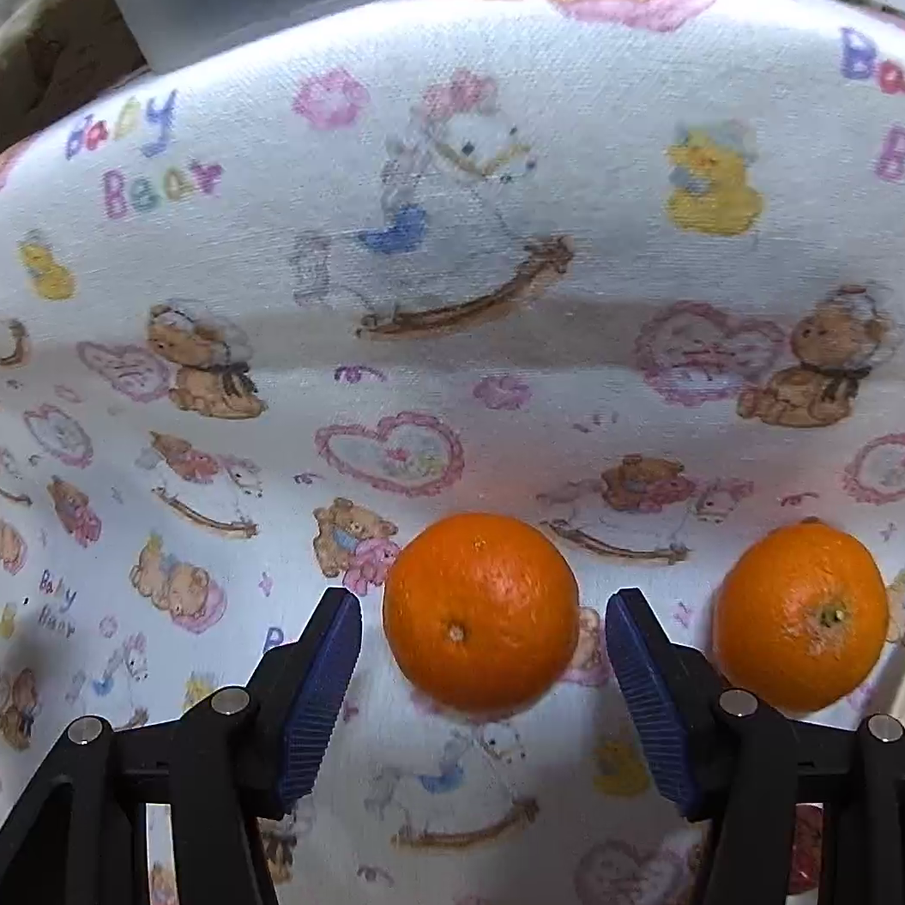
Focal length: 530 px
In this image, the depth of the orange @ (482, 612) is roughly 11 cm.
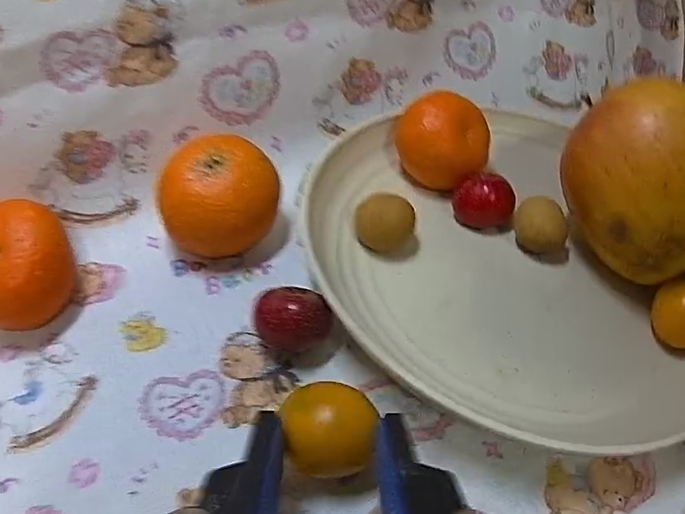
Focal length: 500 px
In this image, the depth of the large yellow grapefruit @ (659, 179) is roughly 14 cm.
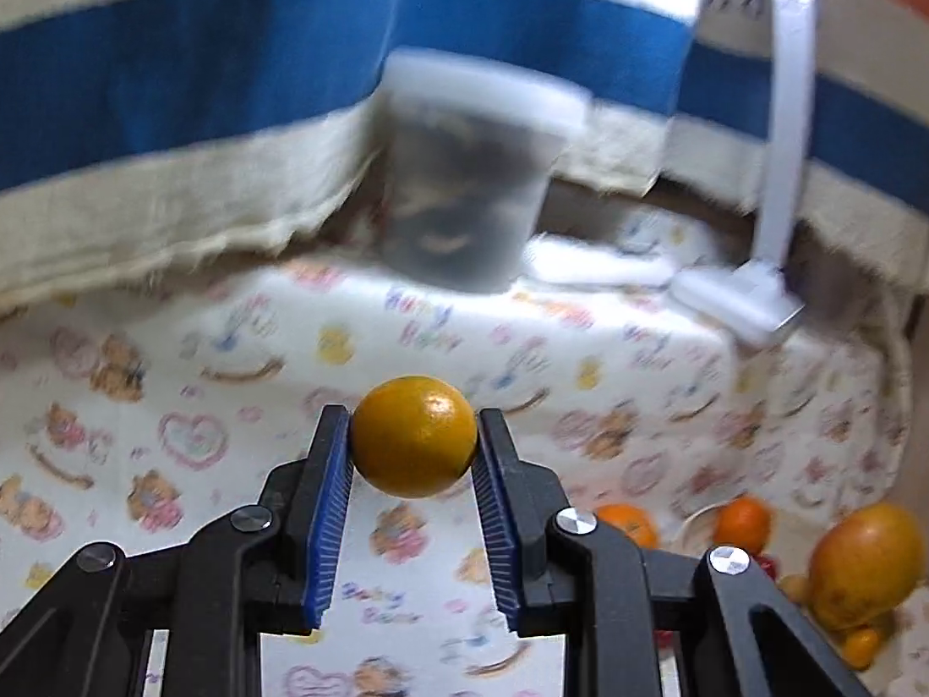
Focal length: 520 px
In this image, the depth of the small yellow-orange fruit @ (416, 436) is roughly 10 cm.
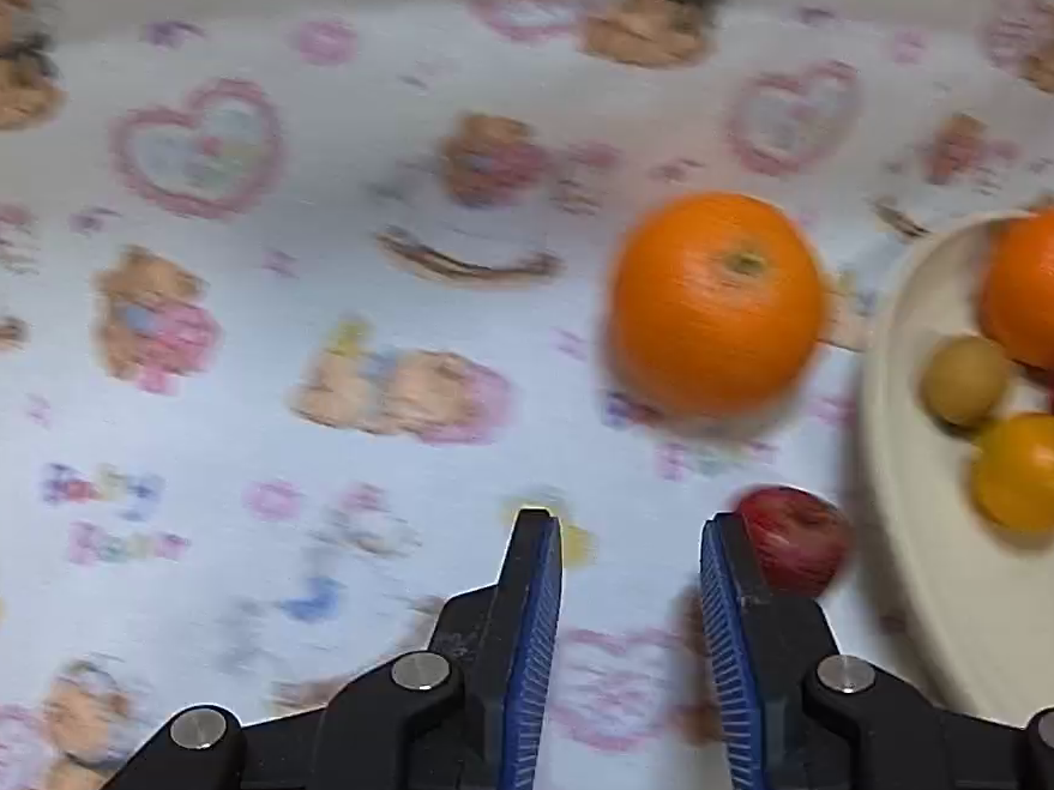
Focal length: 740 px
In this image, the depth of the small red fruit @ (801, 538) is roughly 13 cm.
